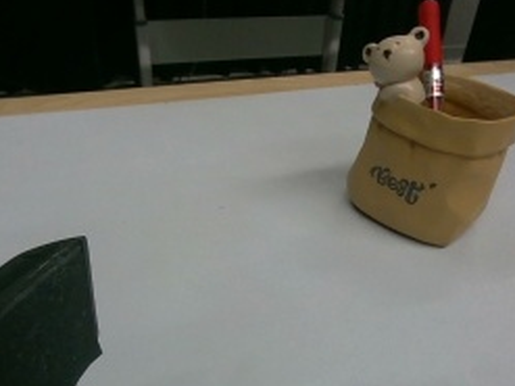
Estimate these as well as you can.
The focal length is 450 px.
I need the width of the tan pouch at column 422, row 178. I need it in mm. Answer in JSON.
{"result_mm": 73}
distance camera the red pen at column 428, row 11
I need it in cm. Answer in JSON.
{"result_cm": 25.6}
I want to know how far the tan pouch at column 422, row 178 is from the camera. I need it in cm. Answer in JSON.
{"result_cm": 24.0}
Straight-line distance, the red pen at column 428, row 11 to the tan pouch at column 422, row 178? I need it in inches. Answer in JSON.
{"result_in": 3.9}
